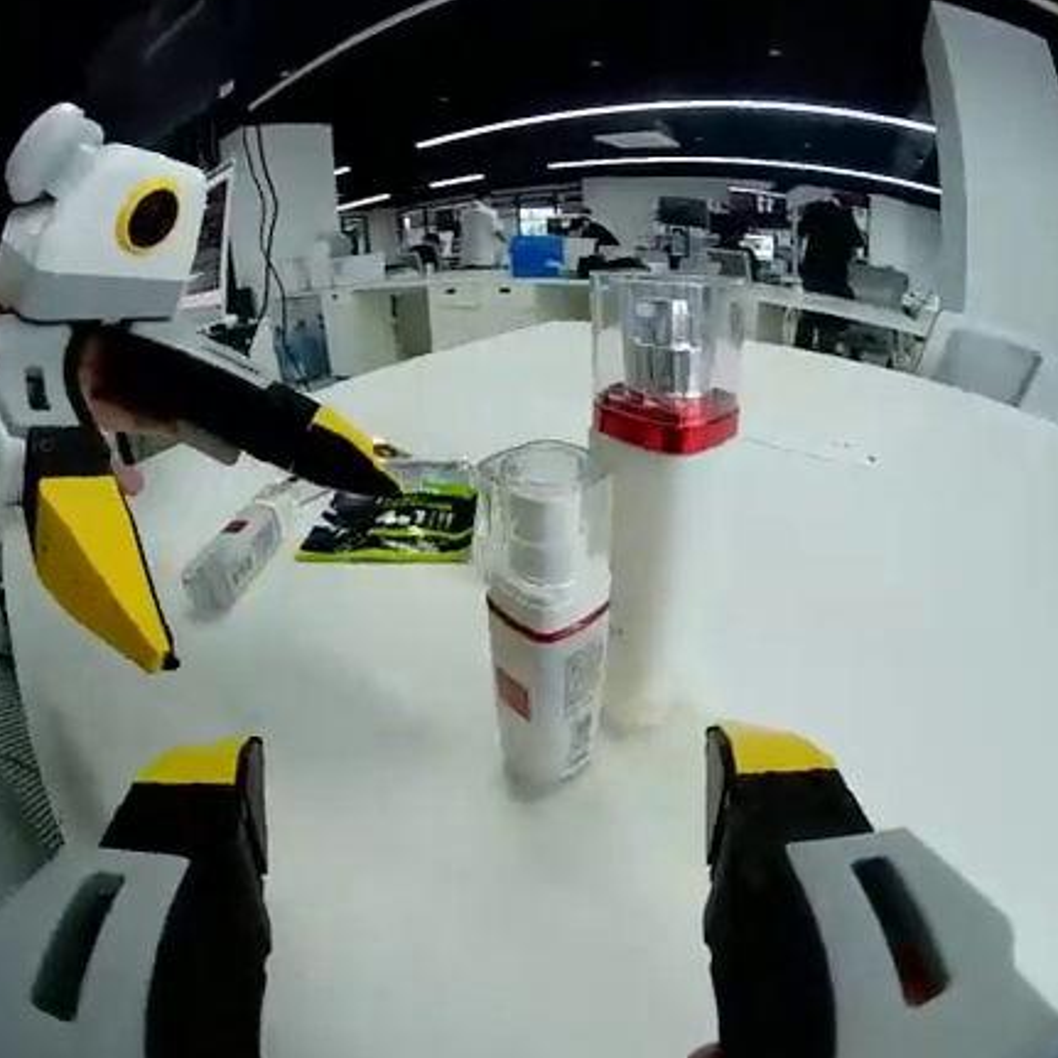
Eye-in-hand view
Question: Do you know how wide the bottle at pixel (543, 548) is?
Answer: I'd say 0.032 metres.

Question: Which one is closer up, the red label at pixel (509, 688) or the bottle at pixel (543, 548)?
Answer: That would be the bottle.

